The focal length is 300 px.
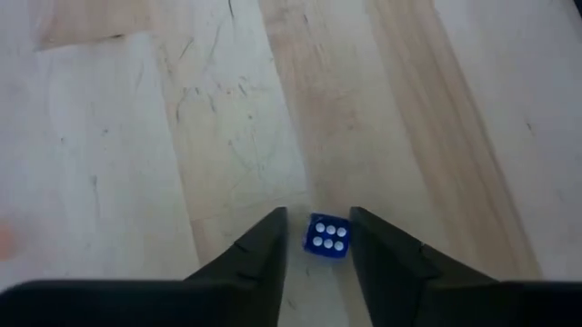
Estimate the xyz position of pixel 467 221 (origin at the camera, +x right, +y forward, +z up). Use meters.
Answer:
(0.068, 0.114, -0.021)

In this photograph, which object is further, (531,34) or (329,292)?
(531,34)

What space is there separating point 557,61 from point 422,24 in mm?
63

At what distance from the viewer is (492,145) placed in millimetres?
120

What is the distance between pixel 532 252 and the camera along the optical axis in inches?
4.50

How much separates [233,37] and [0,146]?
9.4 cm

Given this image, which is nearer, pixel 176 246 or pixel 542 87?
pixel 176 246

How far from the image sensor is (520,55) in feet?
0.42

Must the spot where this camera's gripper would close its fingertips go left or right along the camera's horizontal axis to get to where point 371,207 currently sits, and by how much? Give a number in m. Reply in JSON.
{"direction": "right", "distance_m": 0.020}

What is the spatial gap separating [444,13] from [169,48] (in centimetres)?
11.8

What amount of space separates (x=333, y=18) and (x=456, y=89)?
0.06 metres

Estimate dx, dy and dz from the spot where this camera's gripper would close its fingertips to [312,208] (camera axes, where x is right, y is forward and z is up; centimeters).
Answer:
(-0.3, 0.1, 0.3)

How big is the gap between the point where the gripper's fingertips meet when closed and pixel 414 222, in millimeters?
36

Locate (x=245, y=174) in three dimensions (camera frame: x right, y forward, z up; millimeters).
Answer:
(-18, 110, -3)

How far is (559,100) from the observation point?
12.6cm

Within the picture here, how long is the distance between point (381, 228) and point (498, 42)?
0.11m

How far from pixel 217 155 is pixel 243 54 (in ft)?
0.14

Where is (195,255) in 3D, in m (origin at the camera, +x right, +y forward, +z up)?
(-0.035, 0.104, -0.032)

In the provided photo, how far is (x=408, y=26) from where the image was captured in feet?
0.41

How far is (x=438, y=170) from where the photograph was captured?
0.383 ft

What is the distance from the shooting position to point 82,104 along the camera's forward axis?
0.360 ft

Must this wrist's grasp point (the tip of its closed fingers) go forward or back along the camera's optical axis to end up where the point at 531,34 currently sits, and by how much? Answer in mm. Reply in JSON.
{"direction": "forward", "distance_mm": 20}

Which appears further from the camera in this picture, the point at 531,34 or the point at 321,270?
the point at 531,34

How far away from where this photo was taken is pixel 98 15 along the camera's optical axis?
11.6 centimetres

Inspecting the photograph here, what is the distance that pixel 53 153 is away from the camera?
0.348 feet
